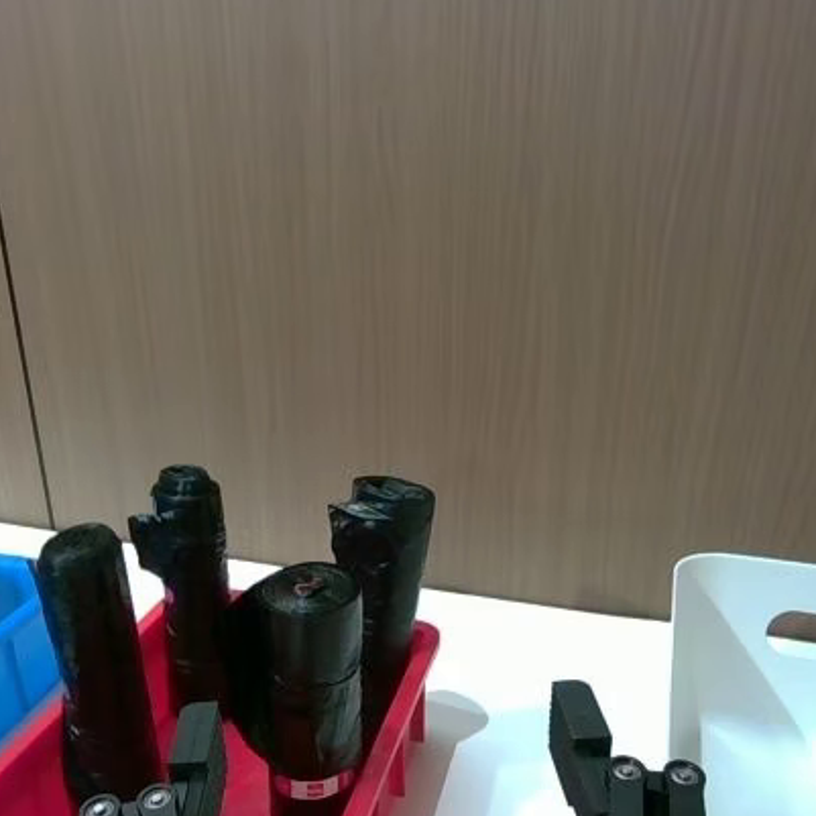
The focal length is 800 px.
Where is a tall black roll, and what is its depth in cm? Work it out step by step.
Pixel: (112, 758)
Edges: (59, 668), (138, 657)
Size in the image = sqrt((138 - 59)^2 + (668 - 657)^2) = 80 px
Physical size: about 3.6 cm
Depth = focal length * physical size / size in the image = 800 * 3.6 / 80 = 36.0 cm
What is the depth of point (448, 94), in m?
0.527
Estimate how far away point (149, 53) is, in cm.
57.9
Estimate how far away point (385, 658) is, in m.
0.444
